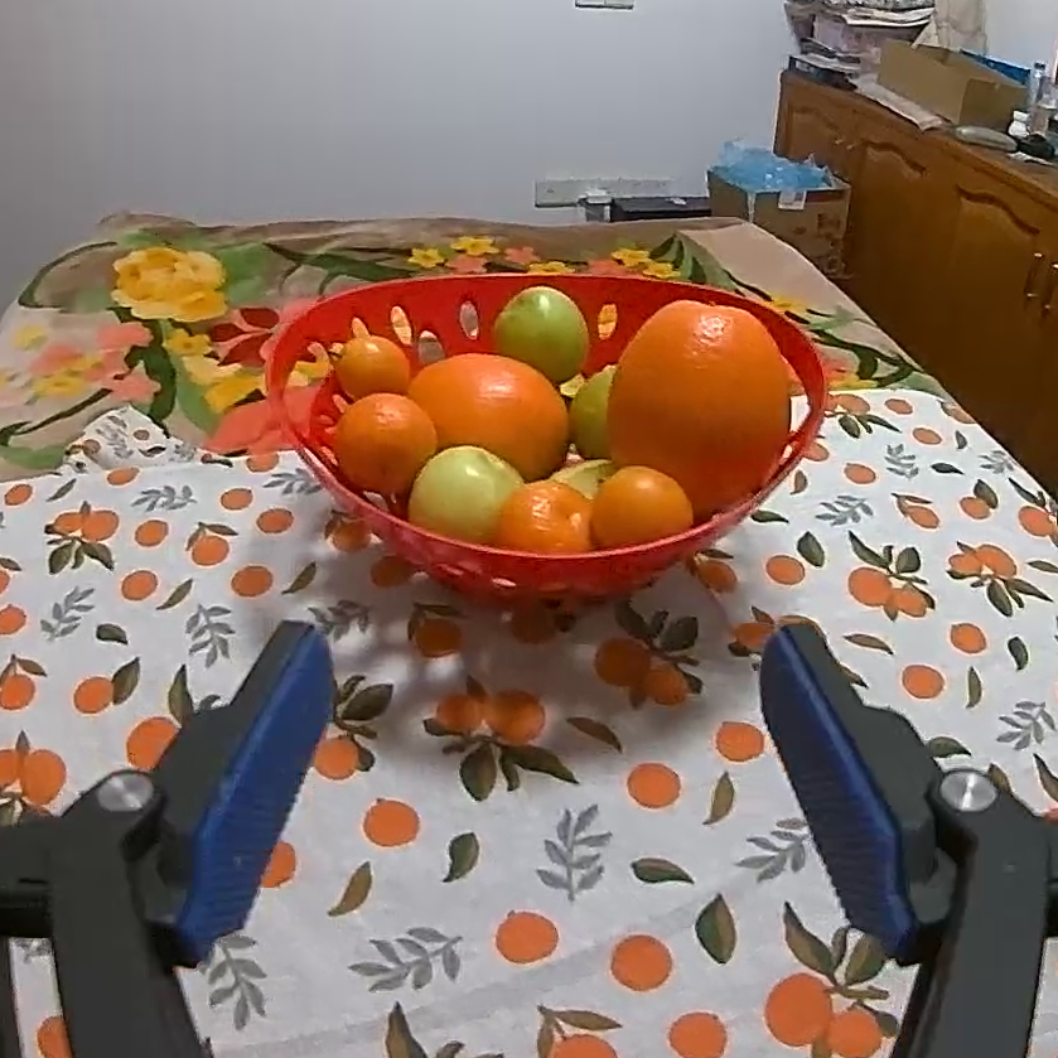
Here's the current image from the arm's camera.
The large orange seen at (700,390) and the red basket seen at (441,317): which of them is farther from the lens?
The red basket is the more distant one.

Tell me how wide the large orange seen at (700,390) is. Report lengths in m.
0.075 m or so.

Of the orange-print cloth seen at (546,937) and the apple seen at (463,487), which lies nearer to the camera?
The closer one is the orange-print cloth.

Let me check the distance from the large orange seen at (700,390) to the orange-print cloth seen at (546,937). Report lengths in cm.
That's roughly 20.7 cm.

